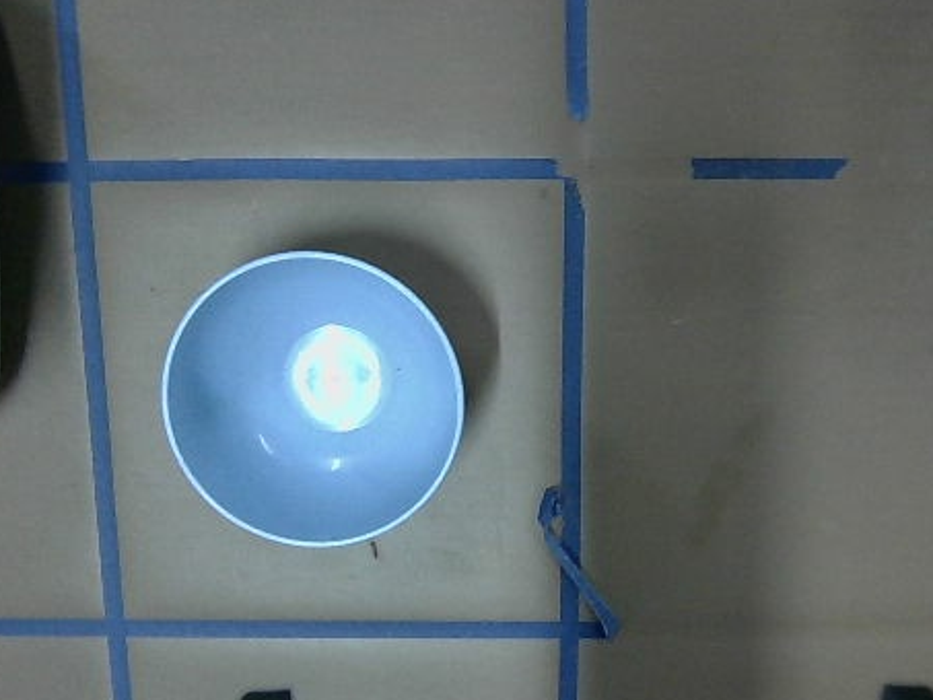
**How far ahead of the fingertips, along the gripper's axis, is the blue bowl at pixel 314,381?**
Around 0.318 meters

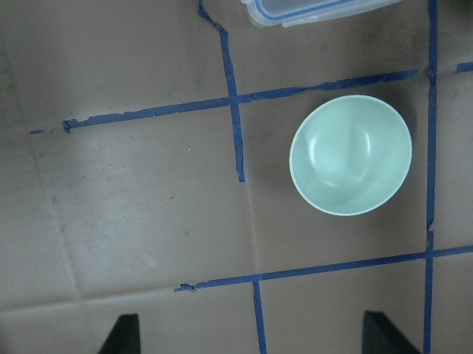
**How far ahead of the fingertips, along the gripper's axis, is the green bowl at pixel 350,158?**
Around 0.296 meters

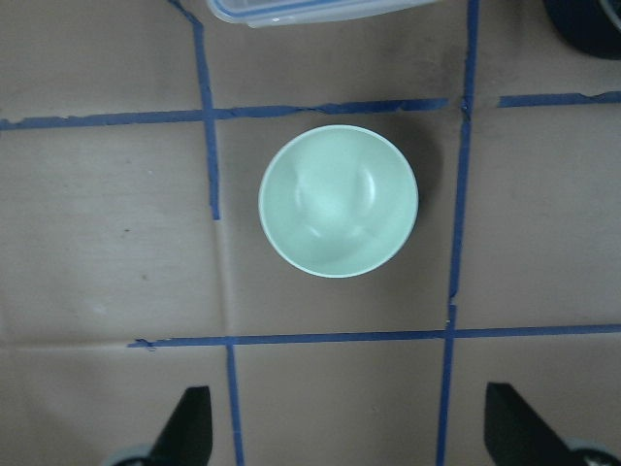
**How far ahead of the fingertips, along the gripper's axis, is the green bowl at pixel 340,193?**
Around 0.277 meters

